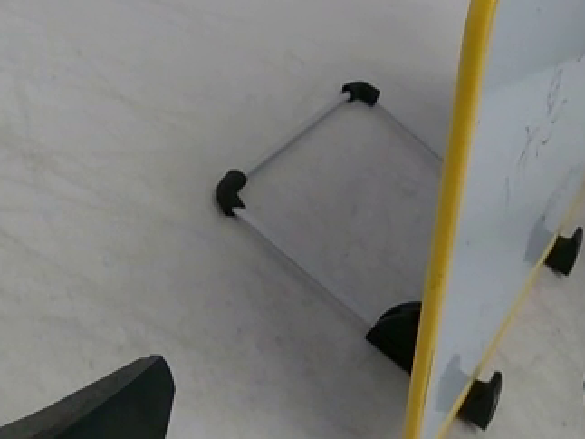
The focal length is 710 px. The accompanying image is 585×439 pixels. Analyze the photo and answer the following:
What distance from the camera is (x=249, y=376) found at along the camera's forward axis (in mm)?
304

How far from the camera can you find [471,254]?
9.37 inches

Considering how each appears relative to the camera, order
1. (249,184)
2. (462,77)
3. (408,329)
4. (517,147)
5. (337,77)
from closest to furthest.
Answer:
(462,77) < (517,147) < (408,329) < (249,184) < (337,77)

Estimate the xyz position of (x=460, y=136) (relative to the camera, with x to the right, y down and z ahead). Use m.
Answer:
(0.045, -0.022, 0.187)

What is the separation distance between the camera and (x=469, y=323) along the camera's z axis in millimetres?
274

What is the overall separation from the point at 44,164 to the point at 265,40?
174 millimetres

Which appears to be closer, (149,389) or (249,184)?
(149,389)

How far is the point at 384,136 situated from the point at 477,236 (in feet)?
0.712

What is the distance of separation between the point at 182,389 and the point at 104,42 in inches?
7.78

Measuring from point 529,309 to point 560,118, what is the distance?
142 millimetres

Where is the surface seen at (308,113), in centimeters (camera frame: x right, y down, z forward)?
(1.1, -6.1, 42.6)

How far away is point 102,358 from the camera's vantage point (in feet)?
0.934

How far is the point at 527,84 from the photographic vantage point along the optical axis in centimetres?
22.6

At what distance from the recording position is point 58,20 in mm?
391

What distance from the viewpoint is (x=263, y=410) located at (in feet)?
0.974

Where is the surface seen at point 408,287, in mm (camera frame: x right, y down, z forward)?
(62, 36, 374)

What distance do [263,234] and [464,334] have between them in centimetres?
12.1

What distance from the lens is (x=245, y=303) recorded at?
32.6cm

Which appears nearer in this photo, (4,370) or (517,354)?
(4,370)

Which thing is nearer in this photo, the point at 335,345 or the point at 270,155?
the point at 335,345

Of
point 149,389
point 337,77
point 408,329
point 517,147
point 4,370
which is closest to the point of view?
point 149,389

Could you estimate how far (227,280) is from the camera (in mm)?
331

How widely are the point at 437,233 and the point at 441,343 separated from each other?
5.2cm
